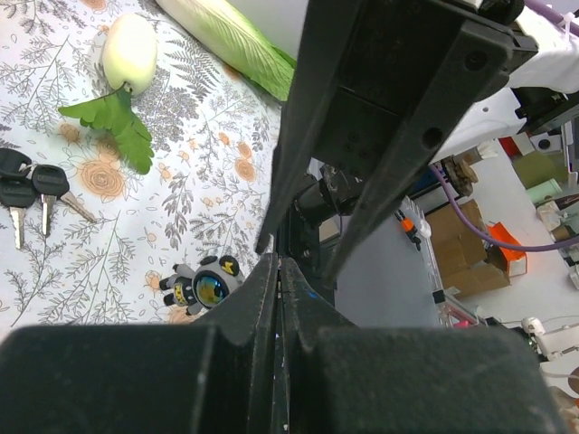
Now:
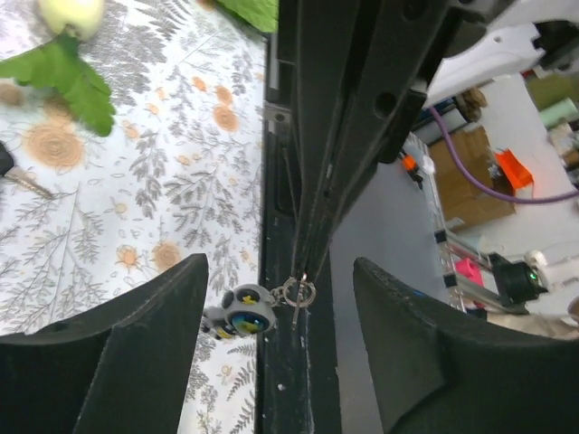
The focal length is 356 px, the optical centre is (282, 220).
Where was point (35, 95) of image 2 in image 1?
[91, 135]
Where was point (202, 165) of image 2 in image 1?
[223, 207]
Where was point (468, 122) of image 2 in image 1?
[460, 195]
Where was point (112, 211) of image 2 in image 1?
[144, 239]
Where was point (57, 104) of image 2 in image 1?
[107, 144]
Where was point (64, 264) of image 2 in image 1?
[100, 281]
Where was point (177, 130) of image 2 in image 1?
[204, 176]
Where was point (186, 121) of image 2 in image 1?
[212, 169]
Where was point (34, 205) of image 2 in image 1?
[80, 227]
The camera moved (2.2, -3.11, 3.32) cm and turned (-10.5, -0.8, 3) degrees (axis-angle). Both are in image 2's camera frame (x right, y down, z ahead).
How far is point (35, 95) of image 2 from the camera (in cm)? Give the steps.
Same point in image 1: (91, 135)
Lens distortion: small
With the camera's turn undone = (91, 135) rotated by (10.5, 0.8, -3) degrees = (80, 74)
Shift in x = 80 - 35 = 45 px
Pixels from centre = 80 - 282 = -202 px
Depth = (focal length * move right - pixels from centre * move ahead) / shift = (356 * 2.2 - (-202) * 3.32) / 45 = (783.2 - (-670.64)) / 45 = 1453.84 / 45 = 32.3 cm
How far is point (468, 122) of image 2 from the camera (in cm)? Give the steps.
Same point in image 1: (460, 195)
Lens distortion: small
With the camera's turn undone = (460, 195) rotated by (10.5, 0.8, -3) degrees = (469, 117)
Shift in y = 117 - 122 = -5 px, too small to triangulate
Depth: about 229.0 cm
